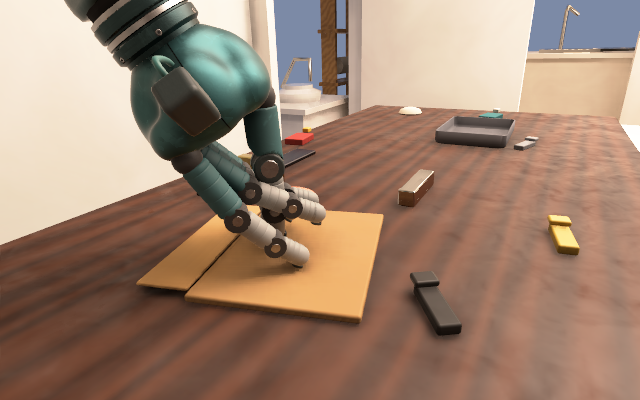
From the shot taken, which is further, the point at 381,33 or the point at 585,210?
the point at 381,33

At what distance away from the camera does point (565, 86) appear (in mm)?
3612

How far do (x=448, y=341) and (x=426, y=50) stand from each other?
78.79 inches

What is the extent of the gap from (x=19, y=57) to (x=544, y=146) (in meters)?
0.97

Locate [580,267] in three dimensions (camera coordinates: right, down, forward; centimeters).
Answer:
(19.4, 5.0, 29.8)

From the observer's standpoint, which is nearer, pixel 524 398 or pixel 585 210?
pixel 524 398

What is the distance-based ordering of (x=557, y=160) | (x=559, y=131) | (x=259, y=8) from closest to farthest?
(x=557, y=160)
(x=559, y=131)
(x=259, y=8)

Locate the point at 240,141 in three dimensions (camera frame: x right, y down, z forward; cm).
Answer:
(-27.5, -20.3, 138.8)

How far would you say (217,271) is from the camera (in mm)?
295

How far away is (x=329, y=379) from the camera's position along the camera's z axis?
205 millimetres

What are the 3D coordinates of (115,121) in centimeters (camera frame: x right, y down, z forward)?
(-49.7, -19.1, 97.3)

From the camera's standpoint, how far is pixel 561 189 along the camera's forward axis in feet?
1.48

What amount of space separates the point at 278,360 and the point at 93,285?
164 mm

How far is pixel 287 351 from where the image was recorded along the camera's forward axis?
0.738ft

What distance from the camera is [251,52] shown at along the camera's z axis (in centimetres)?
25.6

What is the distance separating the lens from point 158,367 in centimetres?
21.6

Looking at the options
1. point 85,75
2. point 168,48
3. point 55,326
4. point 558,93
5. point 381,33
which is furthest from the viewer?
point 558,93

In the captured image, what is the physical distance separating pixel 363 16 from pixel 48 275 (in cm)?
209.6

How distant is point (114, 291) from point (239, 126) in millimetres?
1138

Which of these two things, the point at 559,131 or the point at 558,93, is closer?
the point at 559,131

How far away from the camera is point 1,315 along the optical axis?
0.863ft

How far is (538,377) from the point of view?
203 millimetres

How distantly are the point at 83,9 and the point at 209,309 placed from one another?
0.19m
